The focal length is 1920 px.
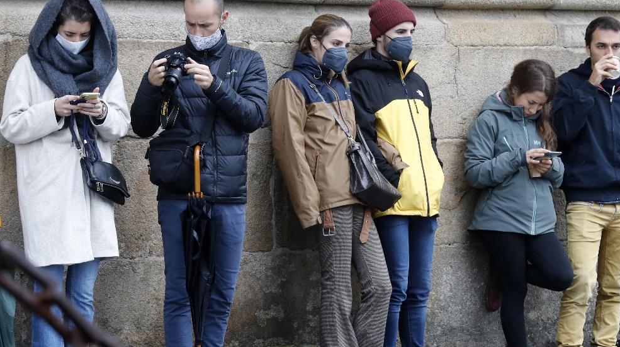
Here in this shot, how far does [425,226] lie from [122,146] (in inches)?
63.6

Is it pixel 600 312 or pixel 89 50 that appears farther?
pixel 600 312

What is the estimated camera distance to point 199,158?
851cm

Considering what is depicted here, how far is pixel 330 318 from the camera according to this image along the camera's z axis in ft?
30.6

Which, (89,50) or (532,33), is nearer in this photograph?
(89,50)

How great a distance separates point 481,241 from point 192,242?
119 inches

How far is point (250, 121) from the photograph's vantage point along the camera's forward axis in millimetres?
8582

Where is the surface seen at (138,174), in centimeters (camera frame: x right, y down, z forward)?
(-87, 1, 971)

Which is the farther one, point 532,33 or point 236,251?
point 532,33

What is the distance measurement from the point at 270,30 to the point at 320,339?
1775mm

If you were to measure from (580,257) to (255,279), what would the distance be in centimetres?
185

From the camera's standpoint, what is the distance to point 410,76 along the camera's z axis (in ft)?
33.4

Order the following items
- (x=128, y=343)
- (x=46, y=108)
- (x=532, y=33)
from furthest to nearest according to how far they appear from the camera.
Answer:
(x=532, y=33) > (x=128, y=343) > (x=46, y=108)

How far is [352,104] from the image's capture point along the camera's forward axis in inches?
377

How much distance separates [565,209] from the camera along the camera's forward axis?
11.3 m

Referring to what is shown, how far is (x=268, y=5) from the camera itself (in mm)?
10295

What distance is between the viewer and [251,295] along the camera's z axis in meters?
10.2

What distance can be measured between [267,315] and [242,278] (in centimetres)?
28

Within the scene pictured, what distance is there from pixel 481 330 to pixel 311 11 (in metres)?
2.18

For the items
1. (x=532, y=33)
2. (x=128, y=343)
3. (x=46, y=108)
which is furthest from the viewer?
(x=532, y=33)

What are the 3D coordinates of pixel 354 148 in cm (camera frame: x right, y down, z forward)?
(21, -12, 929)

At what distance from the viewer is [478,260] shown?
1114cm

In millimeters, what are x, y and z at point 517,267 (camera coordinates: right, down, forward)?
(1130, 510, 10408)
